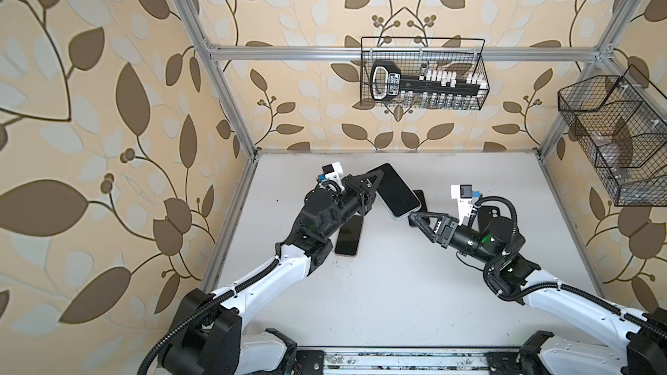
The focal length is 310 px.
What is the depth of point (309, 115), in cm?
113.2
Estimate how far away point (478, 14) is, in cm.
86.1
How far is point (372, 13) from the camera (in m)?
0.86
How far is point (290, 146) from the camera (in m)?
1.25
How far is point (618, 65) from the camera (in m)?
0.87
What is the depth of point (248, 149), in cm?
123.2
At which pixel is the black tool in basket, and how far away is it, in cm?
(387, 83), 85.2 cm
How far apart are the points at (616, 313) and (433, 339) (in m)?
0.45
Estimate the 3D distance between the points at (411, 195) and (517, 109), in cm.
64.8
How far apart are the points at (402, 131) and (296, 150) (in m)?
0.44
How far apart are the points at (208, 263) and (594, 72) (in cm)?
136.6
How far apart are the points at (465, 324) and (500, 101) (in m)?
0.74
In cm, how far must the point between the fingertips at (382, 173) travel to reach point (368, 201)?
8.9
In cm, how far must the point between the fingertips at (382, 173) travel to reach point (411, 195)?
9.1
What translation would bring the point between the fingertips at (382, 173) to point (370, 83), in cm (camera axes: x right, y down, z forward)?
-3.3, -25.5, 10.8
